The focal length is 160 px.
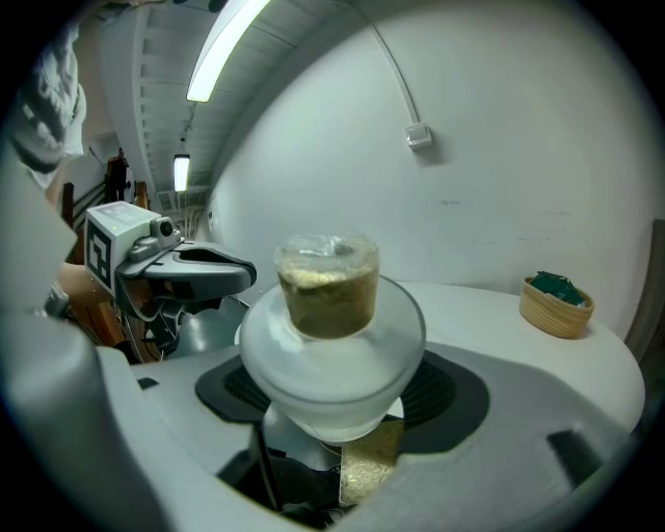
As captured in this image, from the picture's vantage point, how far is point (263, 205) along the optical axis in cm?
127.5

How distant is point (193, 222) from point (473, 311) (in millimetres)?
6353

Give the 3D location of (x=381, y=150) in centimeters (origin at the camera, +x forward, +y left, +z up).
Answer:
(57.7, -21.0, 48.0)

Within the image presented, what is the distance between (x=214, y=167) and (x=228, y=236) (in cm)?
143.0

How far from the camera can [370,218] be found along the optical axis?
0.701 metres

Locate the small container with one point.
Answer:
(329, 312)

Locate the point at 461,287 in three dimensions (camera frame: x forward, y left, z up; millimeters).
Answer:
(502, -497, -101)

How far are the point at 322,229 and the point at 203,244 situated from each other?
76.5 cm

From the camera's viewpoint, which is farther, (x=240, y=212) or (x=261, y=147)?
(x=240, y=212)

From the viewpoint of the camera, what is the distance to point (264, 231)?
135.8 centimetres

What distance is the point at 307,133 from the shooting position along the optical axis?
0.798 meters

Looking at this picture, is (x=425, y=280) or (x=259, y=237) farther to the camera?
(x=259, y=237)

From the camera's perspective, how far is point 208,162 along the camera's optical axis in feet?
6.838

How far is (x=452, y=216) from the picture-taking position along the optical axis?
1.592ft

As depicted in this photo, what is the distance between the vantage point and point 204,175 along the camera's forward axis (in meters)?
2.390

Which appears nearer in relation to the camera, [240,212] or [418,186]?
[418,186]

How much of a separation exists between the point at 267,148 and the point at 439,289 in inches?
59.59

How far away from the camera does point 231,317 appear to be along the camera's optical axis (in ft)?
7.361
